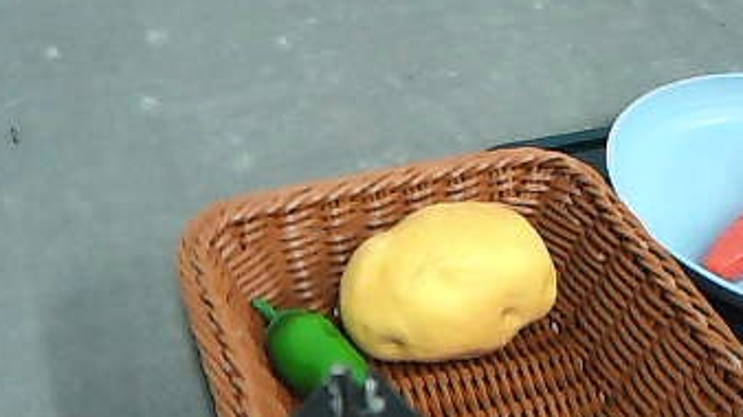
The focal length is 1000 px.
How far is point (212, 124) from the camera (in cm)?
56.5
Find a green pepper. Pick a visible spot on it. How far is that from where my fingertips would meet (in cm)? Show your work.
Where the fingertips would meet: at (354, 404), depth ≈ 13.3 cm
Green pepper: at (306, 345), depth ≈ 39.2 cm
Forward = object depth - fingertip depth = 39.2 - 13.3 = 25.9 cm
Right of the fingertips ≈ -1.9 cm
Down from the fingertips ≈ 2.9 cm
Distance = √(forward² + right² + down²) = √(25.9² + (-1.9)² + 2.9²) = 26.1 cm
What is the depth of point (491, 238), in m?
0.399
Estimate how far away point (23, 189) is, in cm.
51.8
